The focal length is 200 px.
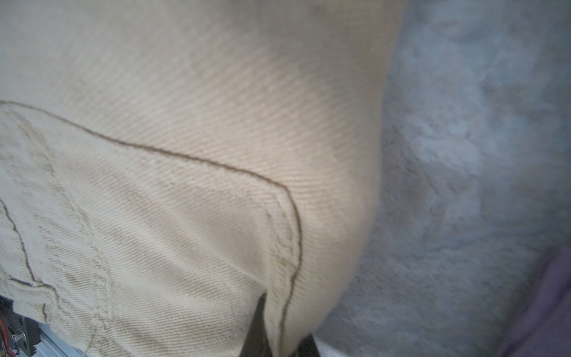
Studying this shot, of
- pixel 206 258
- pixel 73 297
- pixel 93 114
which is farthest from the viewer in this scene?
pixel 73 297

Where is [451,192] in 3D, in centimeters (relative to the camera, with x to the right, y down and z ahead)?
(5.8, 0.3, 6.8)

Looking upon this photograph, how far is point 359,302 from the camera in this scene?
9.0cm

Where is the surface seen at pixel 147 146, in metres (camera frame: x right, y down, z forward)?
(-0.043, -0.011, 0.065)

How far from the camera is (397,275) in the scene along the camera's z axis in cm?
8.1

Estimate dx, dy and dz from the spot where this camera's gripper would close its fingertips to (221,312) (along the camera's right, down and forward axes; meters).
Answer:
(-0.032, 0.014, 0.011)

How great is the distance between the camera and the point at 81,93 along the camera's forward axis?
65 millimetres

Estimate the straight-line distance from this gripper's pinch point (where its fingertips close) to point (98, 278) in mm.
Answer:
122

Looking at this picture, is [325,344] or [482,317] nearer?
[482,317]

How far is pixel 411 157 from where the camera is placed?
0.230ft

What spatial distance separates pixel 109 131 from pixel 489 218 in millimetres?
131

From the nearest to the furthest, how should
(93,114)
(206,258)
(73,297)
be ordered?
(93,114) < (206,258) < (73,297)

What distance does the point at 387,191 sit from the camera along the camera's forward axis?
75mm

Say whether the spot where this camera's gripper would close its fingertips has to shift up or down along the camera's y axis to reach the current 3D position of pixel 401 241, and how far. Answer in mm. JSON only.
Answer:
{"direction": "up", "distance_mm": 30}

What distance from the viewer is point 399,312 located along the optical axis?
84 millimetres

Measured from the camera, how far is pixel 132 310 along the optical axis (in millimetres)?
120

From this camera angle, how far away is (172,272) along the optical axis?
104mm

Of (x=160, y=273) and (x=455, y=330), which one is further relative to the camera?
(x=160, y=273)

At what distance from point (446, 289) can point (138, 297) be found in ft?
0.508

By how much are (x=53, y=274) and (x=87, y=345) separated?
5.1cm

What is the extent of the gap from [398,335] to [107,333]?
0.169 meters

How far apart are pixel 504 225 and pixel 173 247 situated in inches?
5.07

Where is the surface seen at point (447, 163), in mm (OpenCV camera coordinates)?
(56, -6, 67)

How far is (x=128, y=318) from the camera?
0.397ft

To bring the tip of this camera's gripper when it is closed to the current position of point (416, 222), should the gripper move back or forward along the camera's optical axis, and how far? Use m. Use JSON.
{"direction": "back", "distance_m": 0.021}

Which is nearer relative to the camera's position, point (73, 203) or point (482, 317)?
point (482, 317)

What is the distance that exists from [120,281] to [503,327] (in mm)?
184
